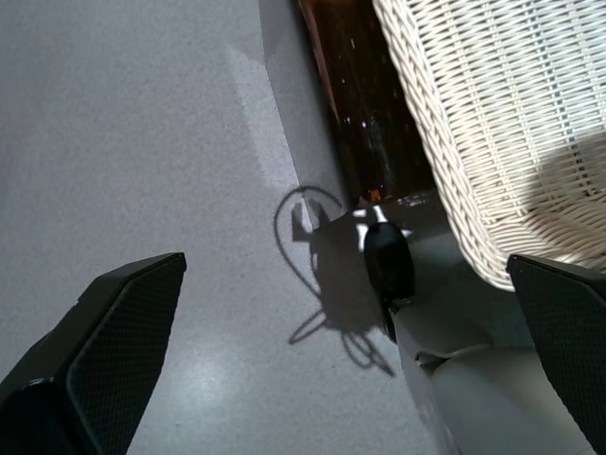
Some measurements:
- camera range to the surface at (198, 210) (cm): 65.8
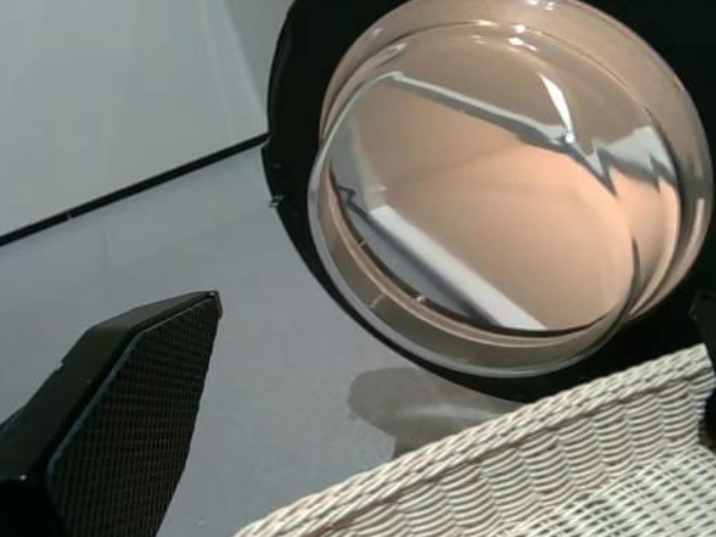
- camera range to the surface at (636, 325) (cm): 42.6
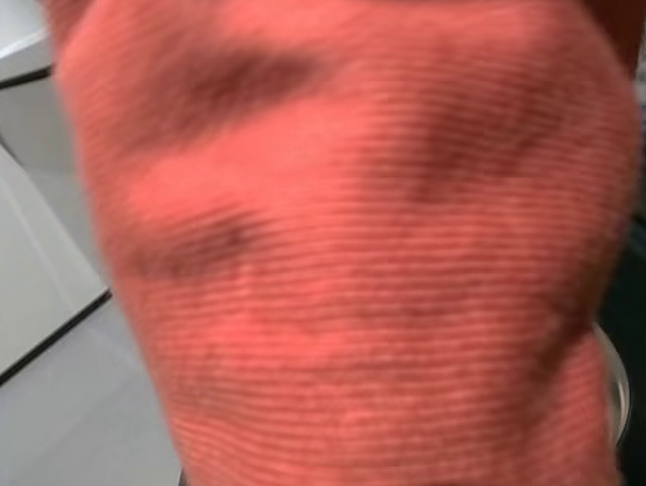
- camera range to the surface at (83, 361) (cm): 164.0
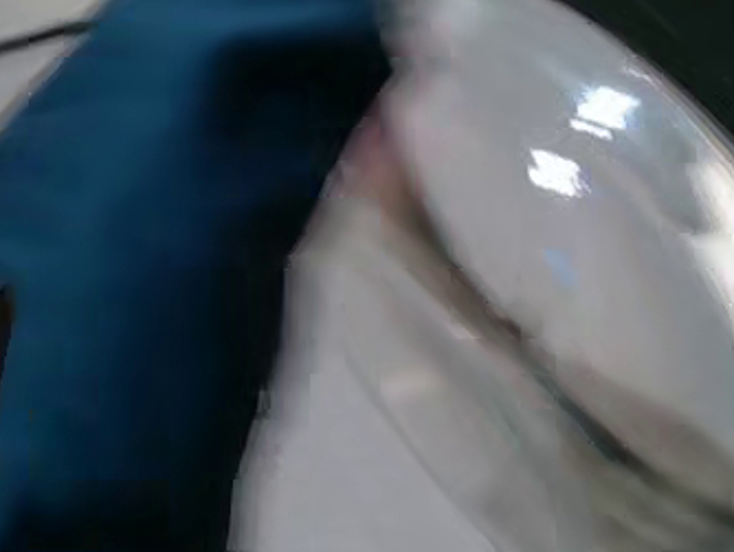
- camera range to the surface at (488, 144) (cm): 34.3
